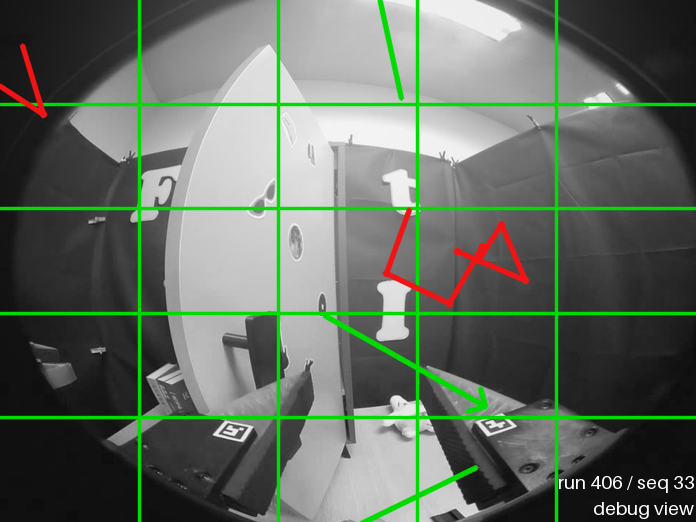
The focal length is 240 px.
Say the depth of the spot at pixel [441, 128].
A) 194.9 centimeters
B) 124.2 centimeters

B) 124.2 centimeters

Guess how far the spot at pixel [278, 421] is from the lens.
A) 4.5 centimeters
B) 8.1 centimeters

B) 8.1 centimeters

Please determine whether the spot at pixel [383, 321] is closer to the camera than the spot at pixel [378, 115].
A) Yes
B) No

A) Yes

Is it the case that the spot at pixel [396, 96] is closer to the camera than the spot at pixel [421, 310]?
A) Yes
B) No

B) No

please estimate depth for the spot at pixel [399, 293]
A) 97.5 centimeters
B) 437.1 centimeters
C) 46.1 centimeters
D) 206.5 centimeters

A) 97.5 centimeters

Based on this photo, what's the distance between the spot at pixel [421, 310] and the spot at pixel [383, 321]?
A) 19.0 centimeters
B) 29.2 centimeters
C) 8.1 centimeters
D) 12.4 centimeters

A) 19.0 centimeters

